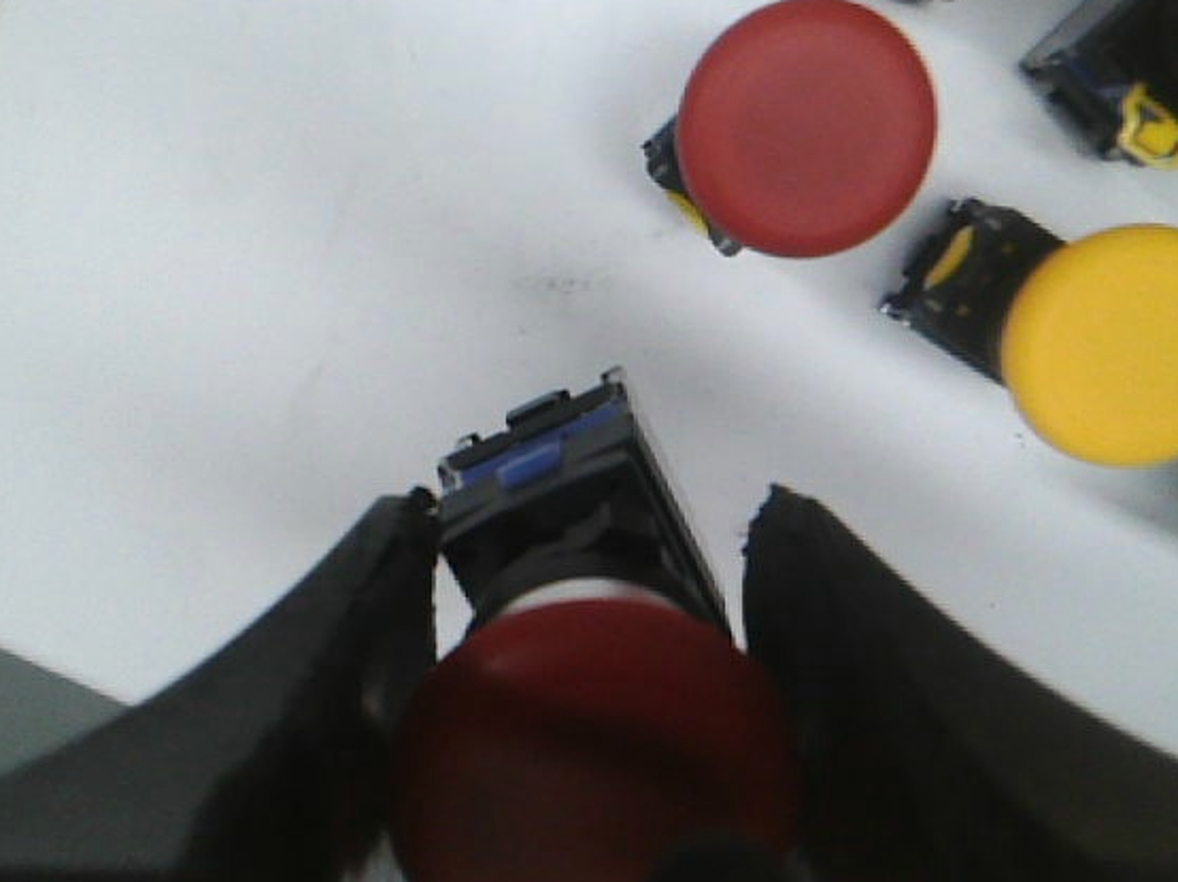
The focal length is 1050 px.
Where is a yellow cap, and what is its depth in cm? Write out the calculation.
Position in the image: (1134, 332)
Opposite edges: (1133, 226), (1133, 464)
Size in pixels = 464 − 226 = 238 px
Physical size ≈ 3.7 cm
Distance from the camera = focal length × physical size ÷ size in pixels = 1050 × 3.7 ÷ 238 = 16.3 cm
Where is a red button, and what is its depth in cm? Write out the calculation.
Position in the image: (809, 115)
Opposite edges: (677, 127), (936, 127)
Size in pixels = 936 − 677 = 259 px
Physical size ≈ 3.8 cm
Distance from the camera = focal length × physical size ÷ size in pixels = 1050 × 3.8 ÷ 259 = 15.4 cm
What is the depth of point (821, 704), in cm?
8.8
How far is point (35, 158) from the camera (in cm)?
23.3
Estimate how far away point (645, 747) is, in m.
0.091
